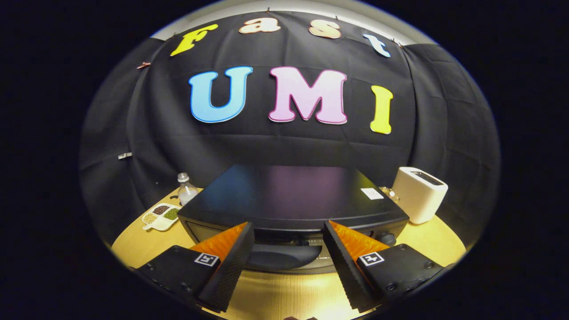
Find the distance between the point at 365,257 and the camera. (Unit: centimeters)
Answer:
approx. 6.3 centimeters
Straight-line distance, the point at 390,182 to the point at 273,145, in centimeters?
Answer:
approx. 76.6 centimeters
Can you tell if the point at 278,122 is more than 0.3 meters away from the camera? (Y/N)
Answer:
Y
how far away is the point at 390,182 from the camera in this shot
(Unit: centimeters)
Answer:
approx. 76.2 centimeters
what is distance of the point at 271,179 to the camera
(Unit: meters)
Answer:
approx. 0.268 meters
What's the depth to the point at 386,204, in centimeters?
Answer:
approx. 18.0 centimeters
